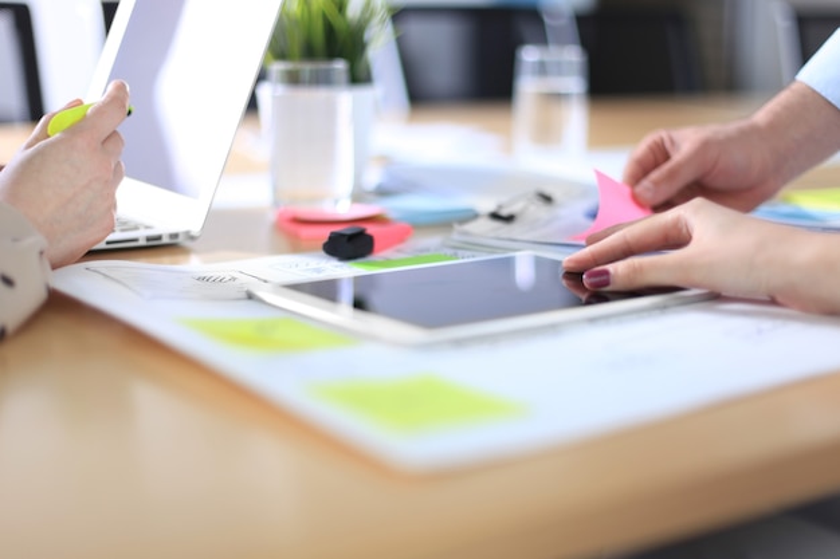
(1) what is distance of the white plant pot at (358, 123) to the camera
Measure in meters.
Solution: 1.384m
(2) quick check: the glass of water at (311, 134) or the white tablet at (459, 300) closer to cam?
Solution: the white tablet
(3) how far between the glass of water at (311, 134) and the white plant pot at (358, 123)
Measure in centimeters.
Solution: 10.6cm
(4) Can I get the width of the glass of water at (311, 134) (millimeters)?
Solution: 65mm
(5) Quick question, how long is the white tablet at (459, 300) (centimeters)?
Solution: 25.9cm
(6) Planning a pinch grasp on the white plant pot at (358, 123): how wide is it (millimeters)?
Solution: 106mm
